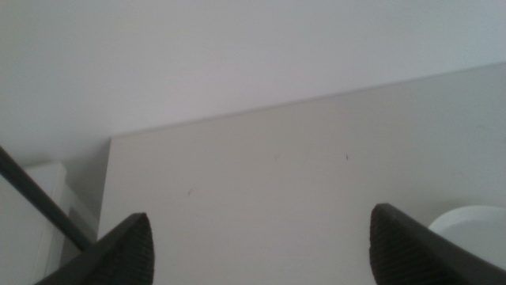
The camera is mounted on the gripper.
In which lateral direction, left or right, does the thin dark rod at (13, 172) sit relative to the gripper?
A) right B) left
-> B)
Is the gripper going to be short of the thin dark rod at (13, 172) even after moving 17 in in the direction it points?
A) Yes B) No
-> B)
